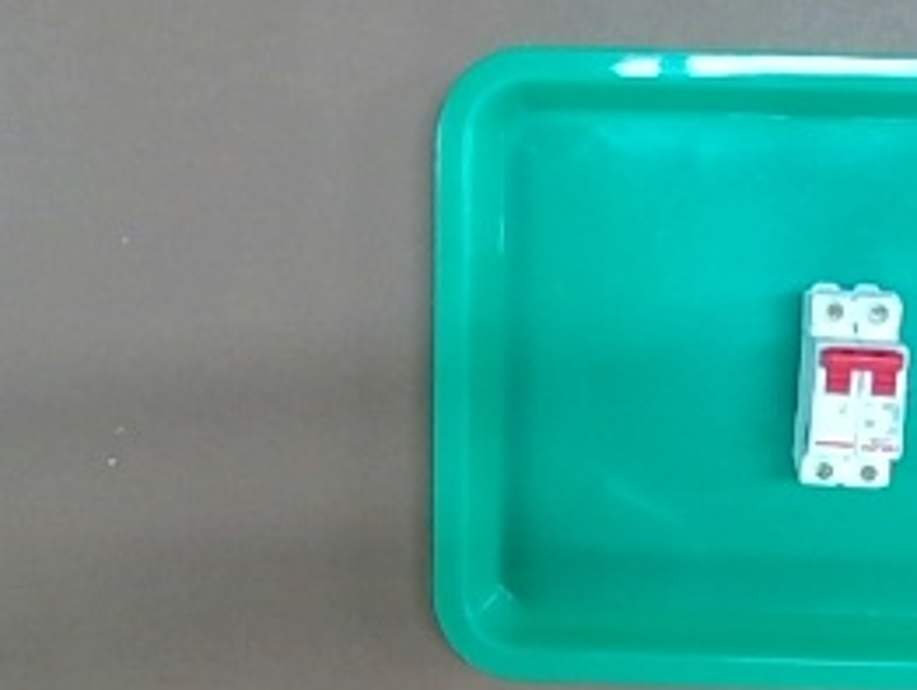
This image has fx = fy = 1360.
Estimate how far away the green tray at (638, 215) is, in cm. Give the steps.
Actual span ~ 26.2 cm
Edge pixels: (834, 688), (851, 58)
Span in pixels = sqrt((851 - 834)**2 + (688 - 58)**2) = 630 px
Distance = focal length * actual span / span in pixels = 1360 * 26.2 / 630 = 56.6 cm
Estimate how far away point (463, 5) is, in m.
0.57
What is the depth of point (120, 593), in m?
0.60
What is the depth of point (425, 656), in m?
0.60
